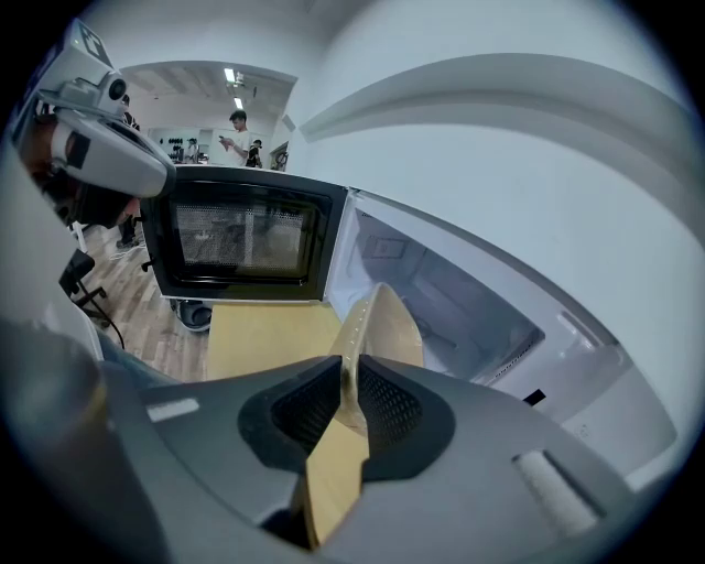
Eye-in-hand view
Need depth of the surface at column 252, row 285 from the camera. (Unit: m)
0.296 m

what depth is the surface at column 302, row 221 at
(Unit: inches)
10.5 in

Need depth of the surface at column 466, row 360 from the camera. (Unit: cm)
25.8 cm

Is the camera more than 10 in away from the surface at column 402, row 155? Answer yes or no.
yes

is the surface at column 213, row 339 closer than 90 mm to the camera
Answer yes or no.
no

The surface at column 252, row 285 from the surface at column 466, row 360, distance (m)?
0.434 m

